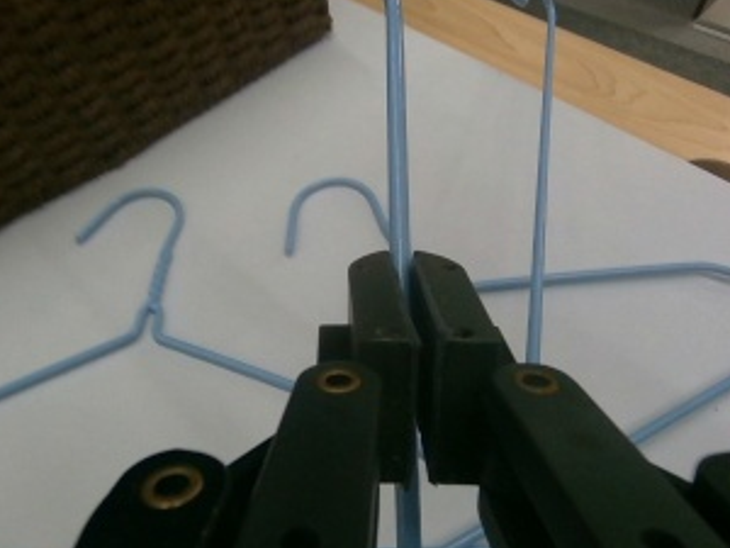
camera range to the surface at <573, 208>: 0.290 meters
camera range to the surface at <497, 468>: 0.072 meters
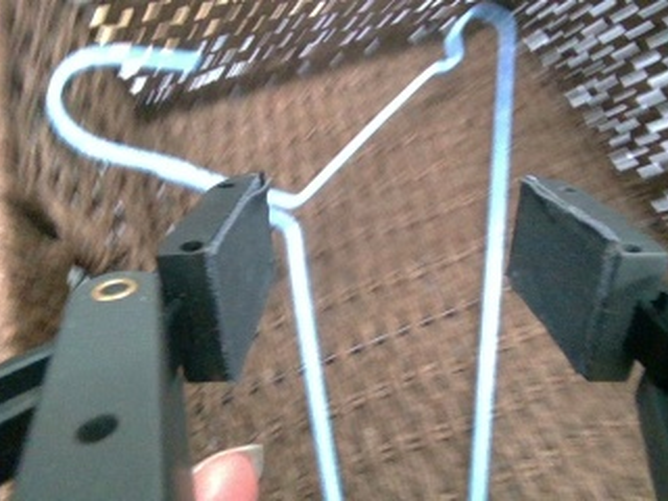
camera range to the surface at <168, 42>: 0.255 meters
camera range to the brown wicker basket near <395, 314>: 0.215 meters
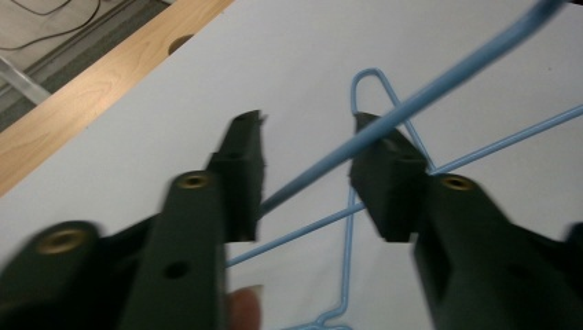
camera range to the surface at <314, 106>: 0.275 meters
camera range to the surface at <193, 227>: 0.065 meters
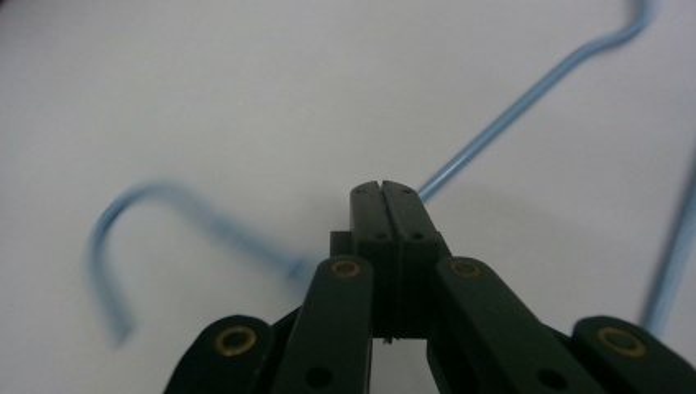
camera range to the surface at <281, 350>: 0.058 meters
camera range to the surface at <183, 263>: 0.141 meters
